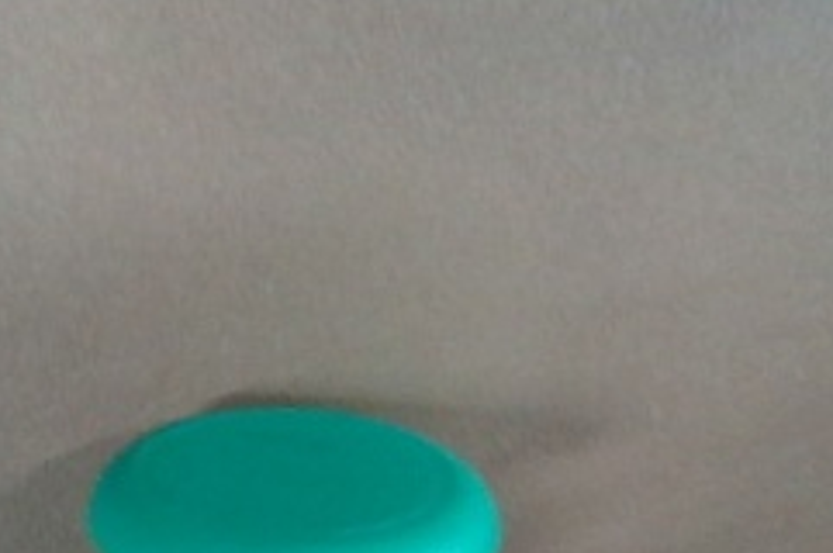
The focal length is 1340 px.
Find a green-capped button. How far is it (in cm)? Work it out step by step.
Location: (295, 530)
Opposite edges: (91, 530), (499, 530)
Apparent size = 499 - 91 = 408 px
True size ≈ 3.8 cm
Depth = focal length * true size / apparent size = 1340 * 3.8 / 408 = 12.5 cm
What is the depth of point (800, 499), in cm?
14.9
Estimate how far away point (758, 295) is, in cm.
14.3
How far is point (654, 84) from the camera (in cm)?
13.7
